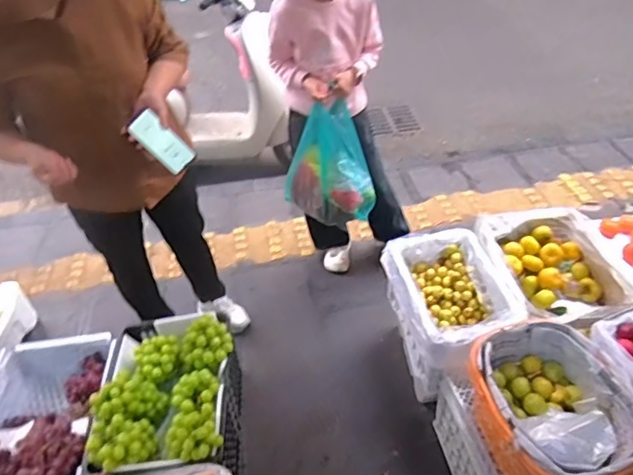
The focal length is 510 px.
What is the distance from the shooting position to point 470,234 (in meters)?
1.621

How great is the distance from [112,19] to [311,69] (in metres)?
0.654

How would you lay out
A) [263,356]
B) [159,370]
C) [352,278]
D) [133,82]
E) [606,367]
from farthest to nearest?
[352,278]
[263,356]
[159,370]
[133,82]
[606,367]

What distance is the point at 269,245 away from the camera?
2.329 m

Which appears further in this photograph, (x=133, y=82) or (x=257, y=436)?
(x=257, y=436)

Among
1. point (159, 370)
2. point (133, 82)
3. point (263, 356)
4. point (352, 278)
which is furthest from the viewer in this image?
point (352, 278)

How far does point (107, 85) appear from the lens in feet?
3.907

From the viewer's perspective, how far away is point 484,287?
1.550m

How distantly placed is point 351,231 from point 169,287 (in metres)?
0.854

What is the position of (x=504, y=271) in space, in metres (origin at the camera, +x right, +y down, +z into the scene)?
(0.566, 0.102, 1.494)

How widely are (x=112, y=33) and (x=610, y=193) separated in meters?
2.258

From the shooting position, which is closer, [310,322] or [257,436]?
[257,436]

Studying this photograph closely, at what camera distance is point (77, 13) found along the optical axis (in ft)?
3.644

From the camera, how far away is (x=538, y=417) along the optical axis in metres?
1.099

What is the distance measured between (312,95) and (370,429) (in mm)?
1081

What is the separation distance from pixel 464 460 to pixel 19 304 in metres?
1.774

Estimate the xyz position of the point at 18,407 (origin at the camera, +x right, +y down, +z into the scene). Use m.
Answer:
(-0.941, 0.537, 1.643)

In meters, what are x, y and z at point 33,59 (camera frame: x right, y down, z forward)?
(-0.606, -0.382, 1.112)

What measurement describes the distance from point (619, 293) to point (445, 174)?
4.205 feet

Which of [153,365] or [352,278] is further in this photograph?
[352,278]

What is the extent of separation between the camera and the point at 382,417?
1.610 m

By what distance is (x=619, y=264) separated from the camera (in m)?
1.480

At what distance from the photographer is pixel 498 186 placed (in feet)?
8.683
